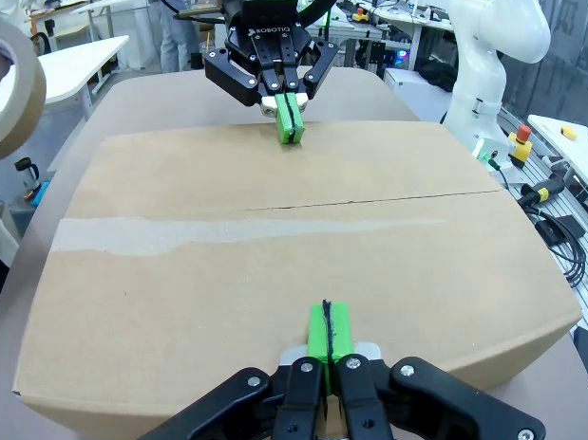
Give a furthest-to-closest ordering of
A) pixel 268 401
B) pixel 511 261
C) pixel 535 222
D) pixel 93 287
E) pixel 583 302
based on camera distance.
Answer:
1. pixel 535 222
2. pixel 583 302
3. pixel 511 261
4. pixel 93 287
5. pixel 268 401

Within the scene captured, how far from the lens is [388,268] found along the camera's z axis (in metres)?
0.191

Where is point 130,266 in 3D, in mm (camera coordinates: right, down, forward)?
(-94, 27, 181)

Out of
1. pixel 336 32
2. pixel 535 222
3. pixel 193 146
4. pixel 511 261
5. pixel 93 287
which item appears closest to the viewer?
pixel 93 287

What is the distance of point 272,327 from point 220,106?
48.9cm

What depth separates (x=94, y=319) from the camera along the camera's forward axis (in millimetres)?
155

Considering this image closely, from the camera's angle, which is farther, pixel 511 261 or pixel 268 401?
pixel 511 261

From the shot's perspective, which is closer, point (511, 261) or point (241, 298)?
point (241, 298)

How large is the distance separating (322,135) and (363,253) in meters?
0.140

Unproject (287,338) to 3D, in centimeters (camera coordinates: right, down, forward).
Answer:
(-0.3, 5.6, 15.7)

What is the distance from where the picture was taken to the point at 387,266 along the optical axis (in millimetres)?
192

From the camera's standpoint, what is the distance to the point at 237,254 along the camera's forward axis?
193 millimetres

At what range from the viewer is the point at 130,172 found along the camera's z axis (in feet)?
0.817

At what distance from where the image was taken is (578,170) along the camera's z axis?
27.05 inches

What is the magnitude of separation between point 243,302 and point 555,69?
11.618ft

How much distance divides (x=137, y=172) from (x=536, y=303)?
0.299m

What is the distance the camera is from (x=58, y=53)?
0.985m

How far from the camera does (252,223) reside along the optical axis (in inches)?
8.34

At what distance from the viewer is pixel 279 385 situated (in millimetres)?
101

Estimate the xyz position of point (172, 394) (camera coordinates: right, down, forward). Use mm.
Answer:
(-54, 77, 132)

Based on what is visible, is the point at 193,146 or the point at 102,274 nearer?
the point at 102,274

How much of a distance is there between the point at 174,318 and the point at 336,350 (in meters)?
0.090

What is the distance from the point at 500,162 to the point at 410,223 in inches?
26.16
